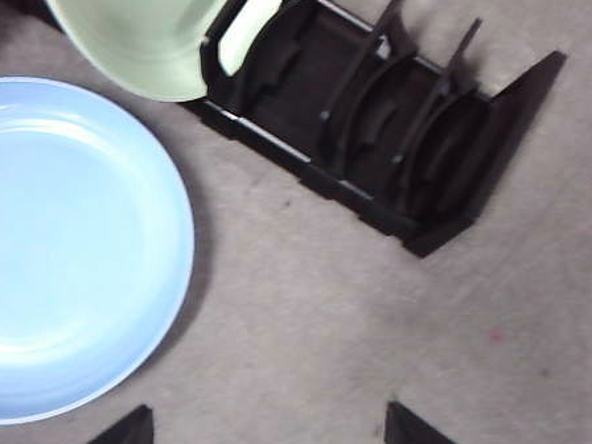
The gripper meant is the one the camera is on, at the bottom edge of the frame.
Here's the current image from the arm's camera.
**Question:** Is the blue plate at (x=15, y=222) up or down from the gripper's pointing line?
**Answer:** down

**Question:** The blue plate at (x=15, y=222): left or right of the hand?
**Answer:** left

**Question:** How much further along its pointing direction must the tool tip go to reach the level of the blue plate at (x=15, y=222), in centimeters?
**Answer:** 24.0

